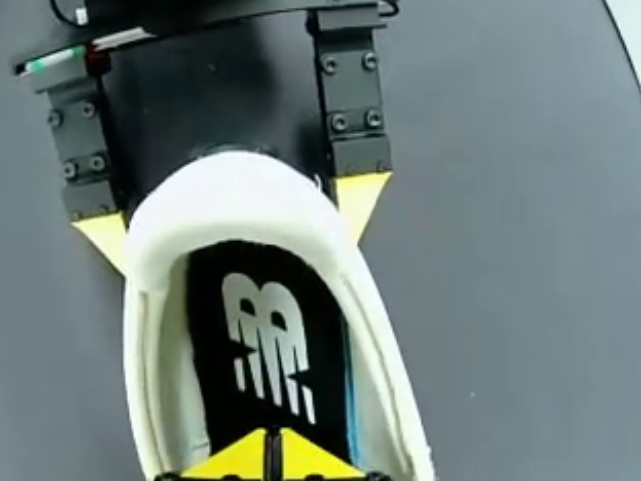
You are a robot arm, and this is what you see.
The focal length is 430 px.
How far away does the point at column 38, row 40 sit from the point where this was shot? A rough figure will do. Say it as you would aloud. -> seven inches
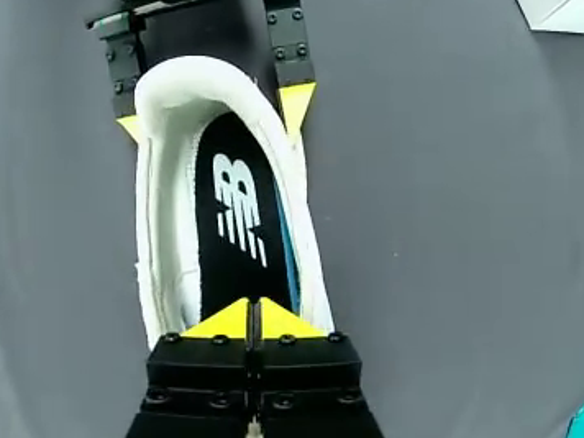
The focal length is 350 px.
How far away does the dark insole seen at column 233, row 212 sit from the point where this was shot? A rough figure will do. Say it as you would aloud. -> seven inches
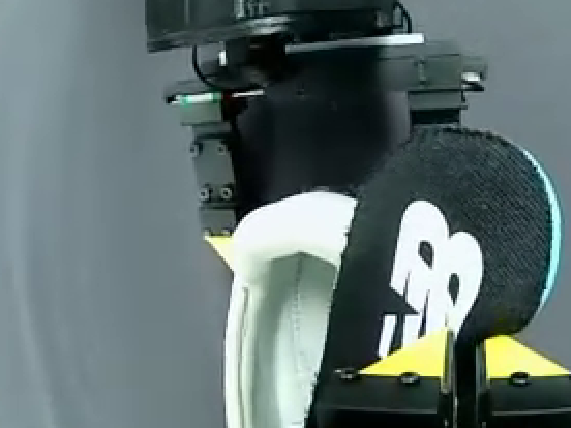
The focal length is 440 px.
How far away does the point at column 209, row 65 sit from the point where this was shot? A rough figure will do. Say it as you would aloud. -> seven inches
